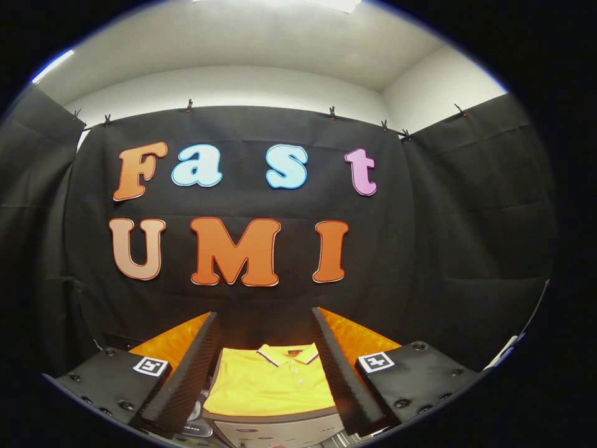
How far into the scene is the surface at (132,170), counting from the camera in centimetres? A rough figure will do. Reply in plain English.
The estimated depth of the surface at (132,170) from the camera is 73 centimeters.
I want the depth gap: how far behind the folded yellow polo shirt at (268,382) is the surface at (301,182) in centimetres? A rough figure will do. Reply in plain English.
In this image, the surface at (301,182) is behind the folded yellow polo shirt at (268,382) by roughly 64 centimeters.
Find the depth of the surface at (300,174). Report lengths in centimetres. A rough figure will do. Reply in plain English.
In this image, the depth of the surface at (300,174) is roughly 98 centimeters.
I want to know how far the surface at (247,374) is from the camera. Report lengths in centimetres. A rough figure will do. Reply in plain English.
Relative to the camera, the surface at (247,374) sits at a depth of 36 centimeters.
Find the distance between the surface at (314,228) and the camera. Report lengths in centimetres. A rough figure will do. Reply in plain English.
The depth of the surface at (314,228) is 94 centimeters.
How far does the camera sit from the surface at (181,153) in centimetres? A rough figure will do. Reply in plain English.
In camera coordinates, the surface at (181,153) has a depth of 83 centimeters.
